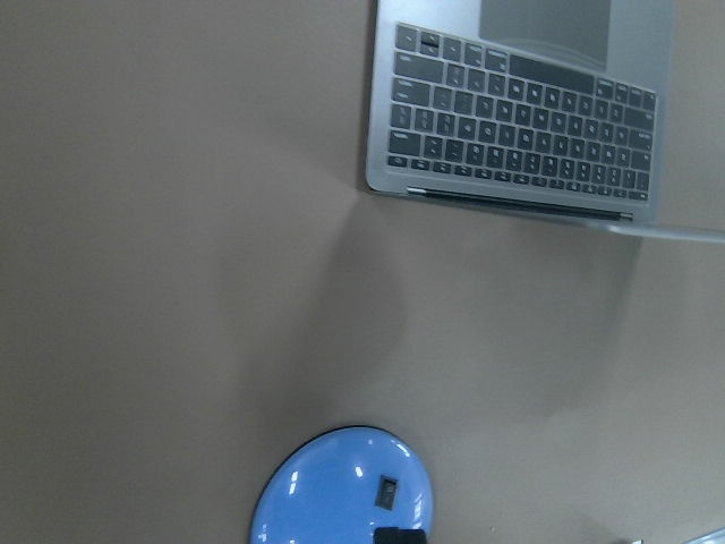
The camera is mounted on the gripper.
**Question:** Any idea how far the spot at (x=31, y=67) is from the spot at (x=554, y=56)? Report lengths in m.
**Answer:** Roughly 0.383 meters.

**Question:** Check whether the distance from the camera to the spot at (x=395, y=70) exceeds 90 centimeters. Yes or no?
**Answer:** no

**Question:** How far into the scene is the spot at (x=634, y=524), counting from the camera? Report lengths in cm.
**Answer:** 53.5 centimeters.

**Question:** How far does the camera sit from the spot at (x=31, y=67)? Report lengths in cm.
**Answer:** Somewhere near 29.8 centimeters.

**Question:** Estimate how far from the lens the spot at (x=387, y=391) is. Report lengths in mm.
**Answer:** Its depth is about 407 millimeters.

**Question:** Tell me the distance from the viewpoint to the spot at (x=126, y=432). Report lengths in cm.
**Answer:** Somewhere near 33.1 centimeters.

